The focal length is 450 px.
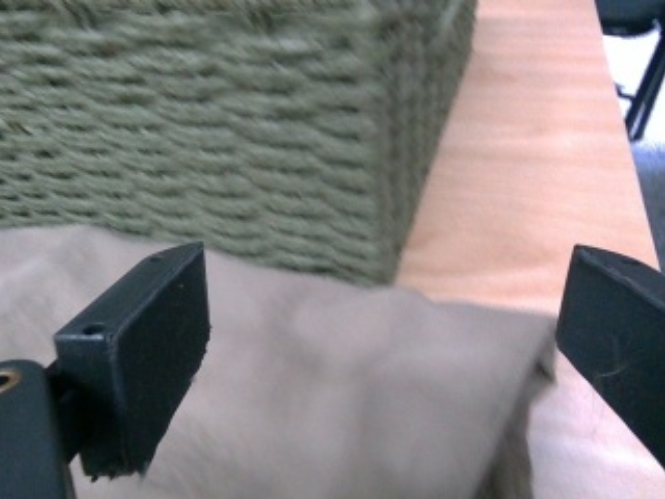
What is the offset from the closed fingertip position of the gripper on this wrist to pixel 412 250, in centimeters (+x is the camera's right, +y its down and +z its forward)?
(2.6, -0.6, 9.2)

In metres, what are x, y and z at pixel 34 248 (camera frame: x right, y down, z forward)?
(-0.122, 0.000, 0.186)

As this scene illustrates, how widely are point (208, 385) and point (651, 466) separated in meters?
0.14

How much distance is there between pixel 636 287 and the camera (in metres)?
0.07

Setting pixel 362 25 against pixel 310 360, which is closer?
pixel 362 25

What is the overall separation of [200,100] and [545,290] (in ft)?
0.48

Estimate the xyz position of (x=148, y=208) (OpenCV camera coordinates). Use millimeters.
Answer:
(-74, -16, 182)

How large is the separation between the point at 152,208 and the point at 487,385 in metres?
0.14

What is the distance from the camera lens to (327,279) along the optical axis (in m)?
0.17

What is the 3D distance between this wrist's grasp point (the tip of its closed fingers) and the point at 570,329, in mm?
45

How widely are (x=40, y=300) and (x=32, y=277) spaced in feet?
0.04

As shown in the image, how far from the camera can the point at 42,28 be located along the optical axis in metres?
0.14

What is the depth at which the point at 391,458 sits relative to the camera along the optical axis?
0.11m

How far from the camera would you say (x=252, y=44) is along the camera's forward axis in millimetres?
118

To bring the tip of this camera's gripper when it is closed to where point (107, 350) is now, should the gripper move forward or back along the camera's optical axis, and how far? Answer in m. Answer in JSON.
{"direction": "back", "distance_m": 0.050}

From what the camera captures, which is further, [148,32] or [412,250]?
[412,250]

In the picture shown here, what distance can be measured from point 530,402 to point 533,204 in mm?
104

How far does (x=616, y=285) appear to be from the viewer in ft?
0.25

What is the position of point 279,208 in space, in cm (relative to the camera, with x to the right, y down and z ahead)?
(-1.8, -1.4, 15.6)

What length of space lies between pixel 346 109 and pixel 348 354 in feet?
0.24

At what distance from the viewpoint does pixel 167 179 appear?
16.6cm

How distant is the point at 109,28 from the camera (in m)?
0.13

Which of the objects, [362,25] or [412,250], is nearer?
[362,25]

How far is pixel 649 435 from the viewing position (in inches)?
2.80

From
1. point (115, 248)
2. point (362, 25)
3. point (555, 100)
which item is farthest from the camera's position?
point (555, 100)

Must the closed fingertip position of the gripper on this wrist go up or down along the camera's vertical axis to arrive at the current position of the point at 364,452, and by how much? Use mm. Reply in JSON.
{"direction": "down", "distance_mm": 46}

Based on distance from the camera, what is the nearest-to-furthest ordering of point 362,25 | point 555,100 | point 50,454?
point 50,454 < point 362,25 < point 555,100
